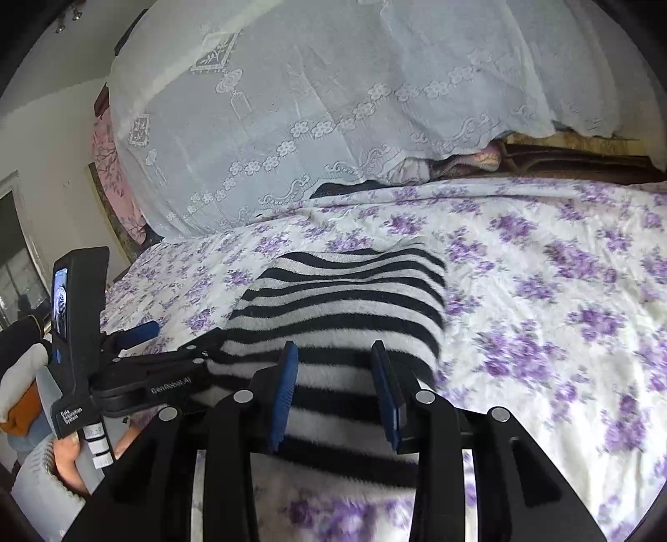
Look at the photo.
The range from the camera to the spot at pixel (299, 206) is 56 cm.
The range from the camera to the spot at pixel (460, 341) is 18 cm.
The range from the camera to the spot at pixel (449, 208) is 32 cm.
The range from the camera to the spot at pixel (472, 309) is 20 cm.
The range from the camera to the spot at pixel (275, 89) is 48 cm.
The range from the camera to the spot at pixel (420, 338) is 14 cm.
